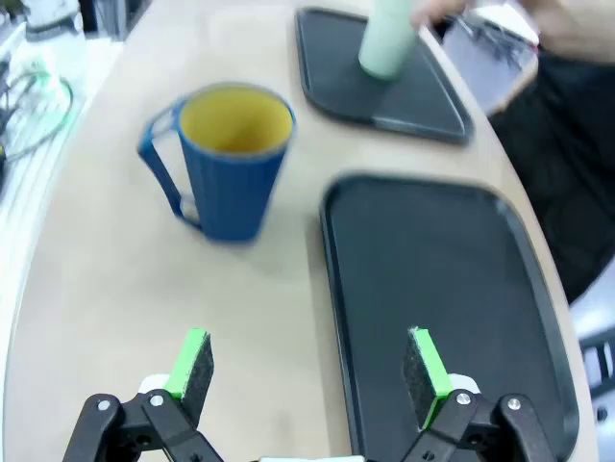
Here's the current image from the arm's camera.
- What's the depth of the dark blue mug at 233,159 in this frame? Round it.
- 20 cm
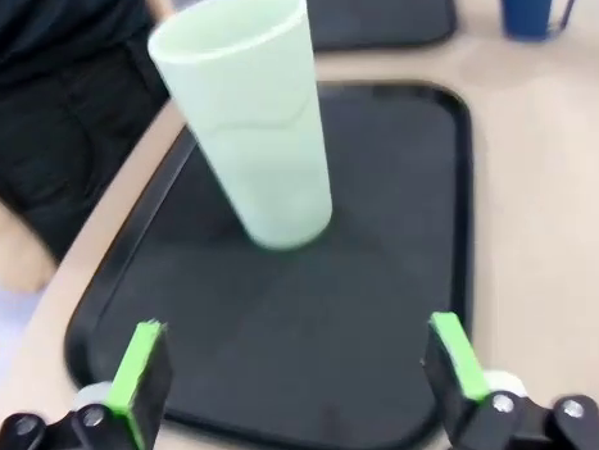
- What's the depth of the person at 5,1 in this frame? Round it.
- 33 cm
